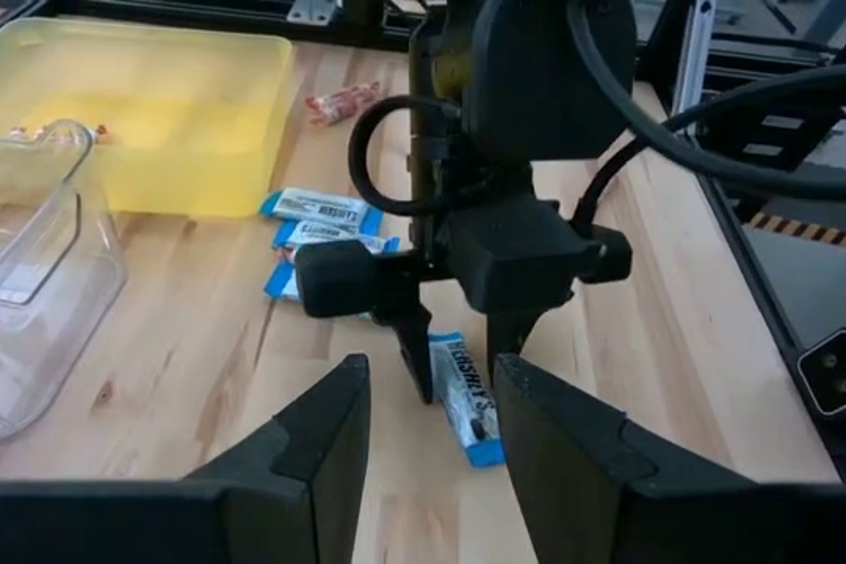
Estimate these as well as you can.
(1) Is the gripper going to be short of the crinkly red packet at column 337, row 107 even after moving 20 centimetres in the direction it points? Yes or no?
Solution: yes
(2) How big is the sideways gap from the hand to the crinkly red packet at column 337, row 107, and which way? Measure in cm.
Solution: 6.2 centimetres left, more or less.
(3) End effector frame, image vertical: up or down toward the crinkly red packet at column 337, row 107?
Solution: Camera frame says up.
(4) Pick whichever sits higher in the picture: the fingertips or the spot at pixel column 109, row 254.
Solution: In the picture, the spot at pixel column 109, row 254 appears higher than the fingertips.
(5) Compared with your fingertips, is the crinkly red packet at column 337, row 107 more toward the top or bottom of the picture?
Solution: The crinkly red packet at column 337, row 107 is nearer the top of the picture than the fingertips.
